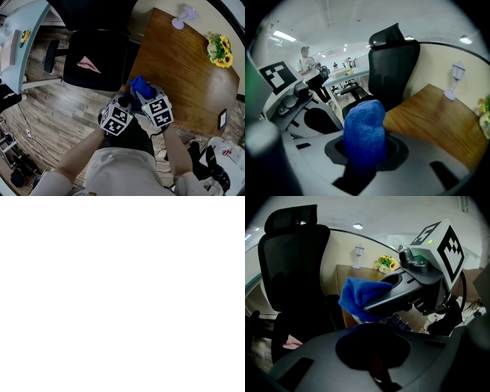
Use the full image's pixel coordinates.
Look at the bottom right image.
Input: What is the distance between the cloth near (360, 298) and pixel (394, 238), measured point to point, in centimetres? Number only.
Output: 437.1
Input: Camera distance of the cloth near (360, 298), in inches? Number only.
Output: 4.5
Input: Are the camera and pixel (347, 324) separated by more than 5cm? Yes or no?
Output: yes
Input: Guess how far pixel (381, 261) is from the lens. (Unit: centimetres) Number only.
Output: 55.4
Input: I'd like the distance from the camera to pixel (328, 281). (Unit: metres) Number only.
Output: 0.498
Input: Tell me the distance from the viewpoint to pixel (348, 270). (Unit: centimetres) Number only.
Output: 39.8
